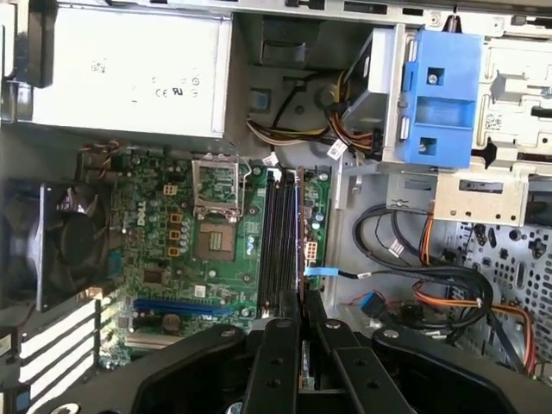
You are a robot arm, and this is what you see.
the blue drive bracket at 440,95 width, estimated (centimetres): 4.6
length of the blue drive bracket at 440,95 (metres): 0.082
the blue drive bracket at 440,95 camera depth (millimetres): 210
